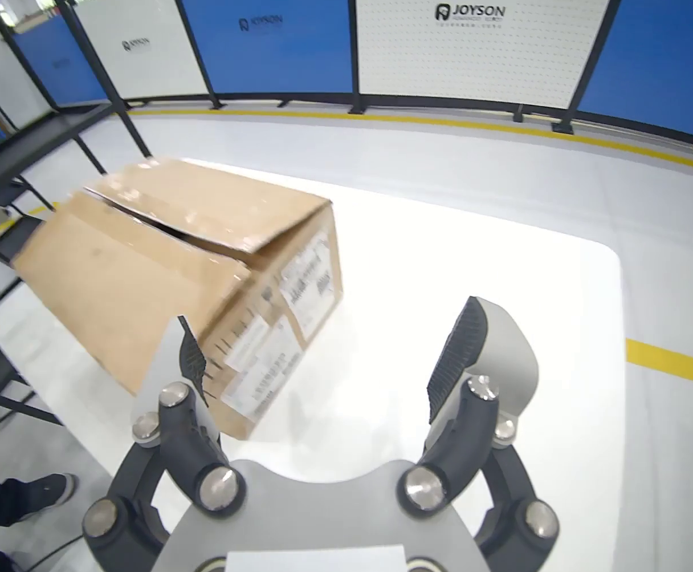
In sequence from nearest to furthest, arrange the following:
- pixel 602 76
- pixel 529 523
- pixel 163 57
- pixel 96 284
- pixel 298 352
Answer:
pixel 529 523 → pixel 96 284 → pixel 298 352 → pixel 602 76 → pixel 163 57

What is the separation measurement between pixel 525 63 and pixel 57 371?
8.318 feet

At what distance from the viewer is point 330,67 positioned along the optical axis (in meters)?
2.091

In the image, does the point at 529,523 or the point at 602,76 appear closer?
the point at 529,523

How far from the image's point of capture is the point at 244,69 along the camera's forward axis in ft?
7.491

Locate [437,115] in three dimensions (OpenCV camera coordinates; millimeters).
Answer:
(665, -1248, 2005)

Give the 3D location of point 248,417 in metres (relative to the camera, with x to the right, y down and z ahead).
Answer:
(-0.105, 0.140, 0.284)

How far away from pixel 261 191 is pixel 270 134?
2.118 m

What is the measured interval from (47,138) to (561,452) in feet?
3.612

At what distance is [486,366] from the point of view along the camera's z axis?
0.258ft

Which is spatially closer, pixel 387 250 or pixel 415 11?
pixel 387 250

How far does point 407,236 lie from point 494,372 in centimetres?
39.0

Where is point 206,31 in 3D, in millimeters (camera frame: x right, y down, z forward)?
(-1192, -2160, 2133)

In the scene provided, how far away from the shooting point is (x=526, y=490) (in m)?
0.071

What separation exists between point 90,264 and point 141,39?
335.4 cm

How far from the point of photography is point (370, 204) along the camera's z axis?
1.655 feet

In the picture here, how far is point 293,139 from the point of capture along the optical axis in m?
1.988

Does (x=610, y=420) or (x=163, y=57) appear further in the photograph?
(x=163, y=57)

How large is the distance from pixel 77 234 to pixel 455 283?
0.460 meters

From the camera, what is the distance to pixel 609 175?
1.459m

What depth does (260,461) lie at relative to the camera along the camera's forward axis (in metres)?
0.283

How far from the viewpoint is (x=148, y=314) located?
0.668ft

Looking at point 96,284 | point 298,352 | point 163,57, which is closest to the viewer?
point 96,284
